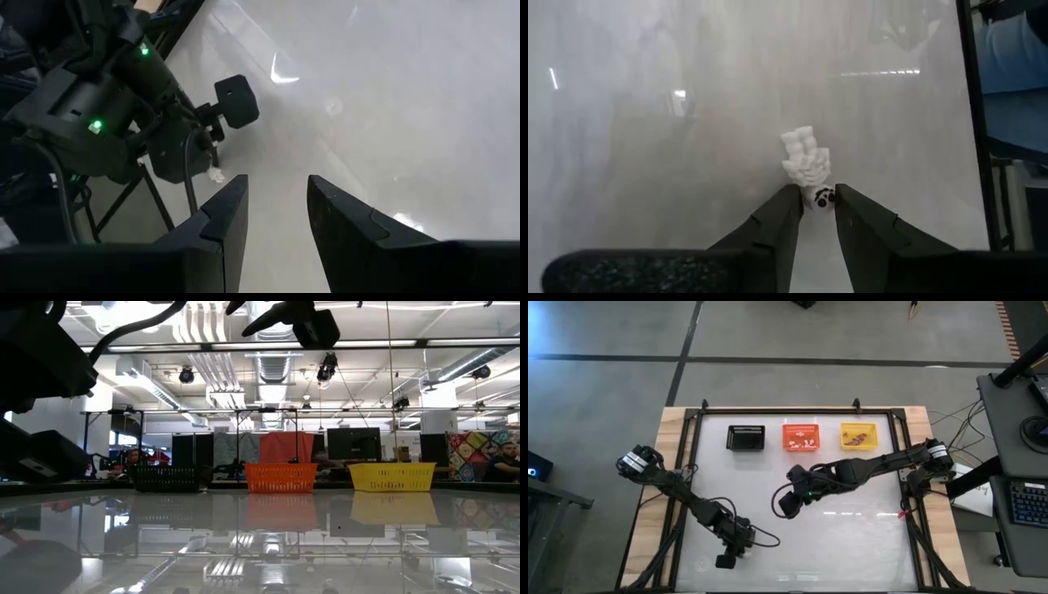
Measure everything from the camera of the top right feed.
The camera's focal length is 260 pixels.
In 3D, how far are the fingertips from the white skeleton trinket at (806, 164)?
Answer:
1.5cm
